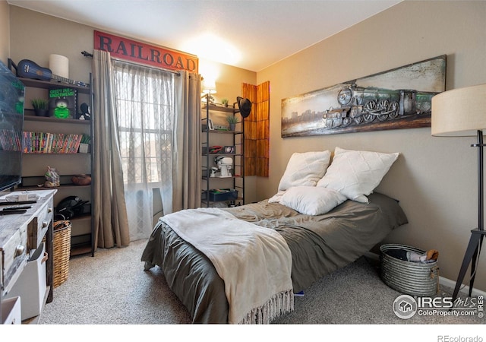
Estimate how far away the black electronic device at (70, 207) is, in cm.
237.7
